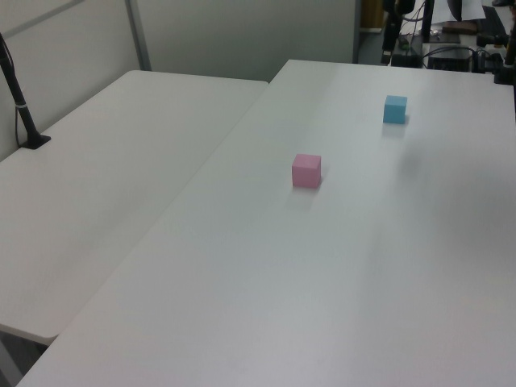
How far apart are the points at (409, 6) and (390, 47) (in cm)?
9.3
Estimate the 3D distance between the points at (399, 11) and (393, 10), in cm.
1.4
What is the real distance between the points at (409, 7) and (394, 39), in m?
0.075
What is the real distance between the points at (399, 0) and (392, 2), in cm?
1.7
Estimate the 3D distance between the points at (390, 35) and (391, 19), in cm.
3.8
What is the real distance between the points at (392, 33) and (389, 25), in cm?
1.9
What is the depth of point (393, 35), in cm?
111.6
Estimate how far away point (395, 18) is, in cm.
112.3
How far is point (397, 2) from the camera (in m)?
1.098
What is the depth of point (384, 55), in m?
1.168
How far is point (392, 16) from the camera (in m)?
1.122
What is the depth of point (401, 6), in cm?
110.3
